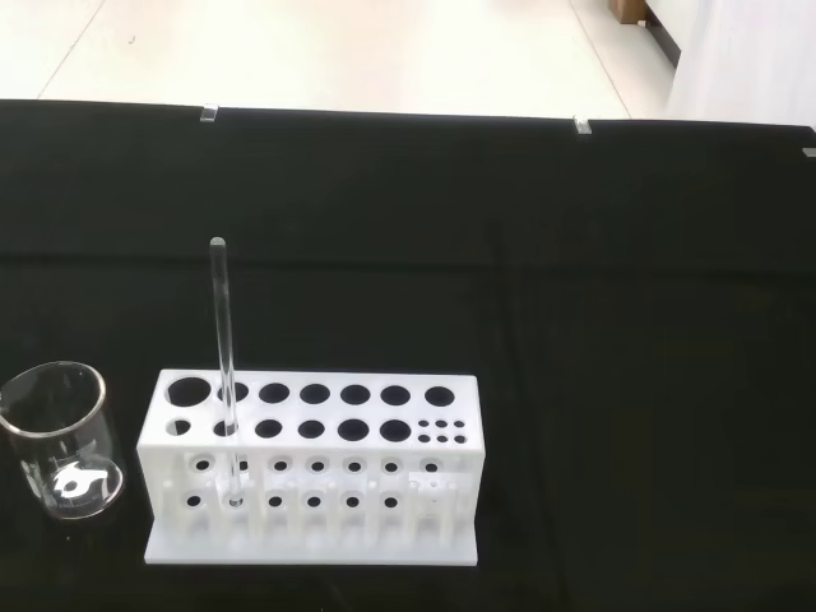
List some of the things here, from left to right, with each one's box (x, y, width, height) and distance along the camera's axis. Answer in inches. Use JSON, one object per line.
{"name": "glass beaker", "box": [0, 362, 125, 157], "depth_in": 21.9}
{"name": "white test tube rack", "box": [138, 370, 346, 195], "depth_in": 20.6}
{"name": "glass stirring rod", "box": [209, 237, 33, 270], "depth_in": 16.2}

